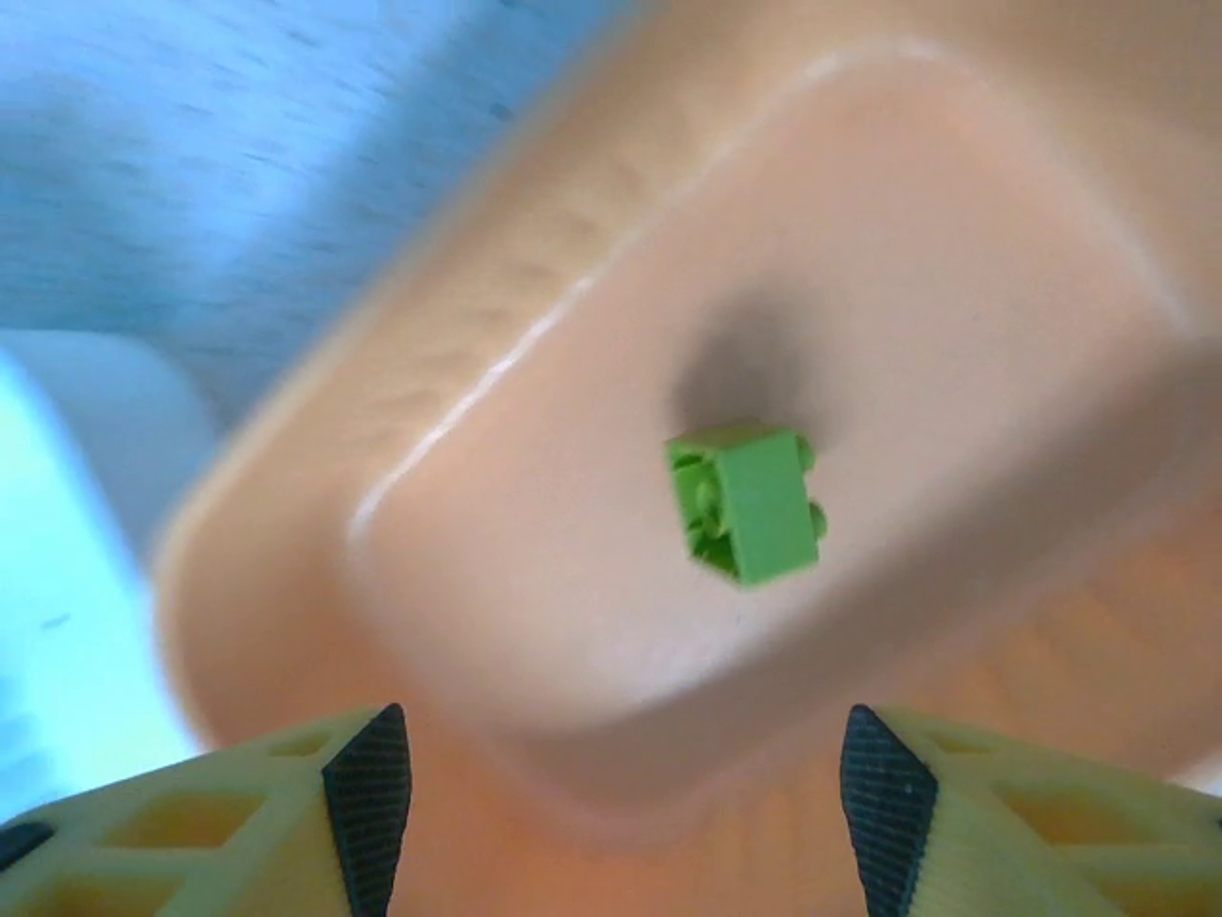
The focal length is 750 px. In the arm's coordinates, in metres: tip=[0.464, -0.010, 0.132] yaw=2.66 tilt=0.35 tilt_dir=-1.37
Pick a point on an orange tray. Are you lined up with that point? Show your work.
Orange tray: at (476, 363)
Spot straight below the gripper: (709, 539)
Error right in the picture ≈ -0.063 m
Error up in the picture ≈ 0.041 m
Picture right, in the arm's axes = (cos(yaw), sin(yaw)) = (cos(2.66), sin(2.66)) = (-0.886, 0.463)
Picture up, in the arm's axes = (-sin(yaw), cos(yaw)) = (-0.463, -0.886)
Move = error right × picture right + error up × picture up = -0.063 × (-0.886, 0.463) + 0.041 × (-0.463, -0.886) = (0.037, -0.065) m
New position = tip + move = (0.464, -0.010) + (0.037, -0.065) = (0.501, -0.075) m
Length of the move = √(0.037² + (-0.065)²) = 0.075 m
Lined up (within 0.02 m)? 0.075 ≥ 0.02, so no
